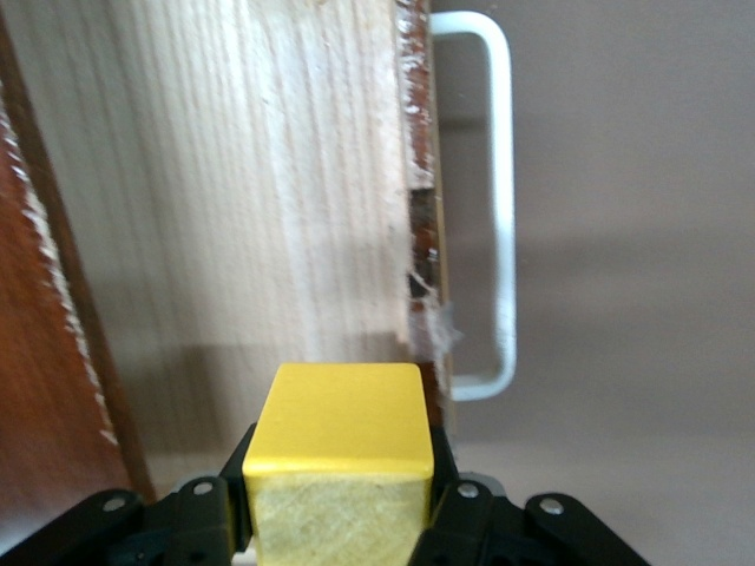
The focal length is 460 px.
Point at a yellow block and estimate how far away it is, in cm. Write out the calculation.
Position in the image: (339, 459)
Edge pixels: (243, 465), (432, 465)
Apparent span = 432 − 243 = 189 px
Physical span ≈ 4.8 cm
Distance = focal length × physical span / apparent span = 460 × 4.8 / 189 = 11.7 cm
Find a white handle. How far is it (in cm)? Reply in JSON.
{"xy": [473, 386], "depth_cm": 21.2}
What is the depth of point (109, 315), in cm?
23.9
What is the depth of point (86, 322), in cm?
16.0
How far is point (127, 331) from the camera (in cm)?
24.2
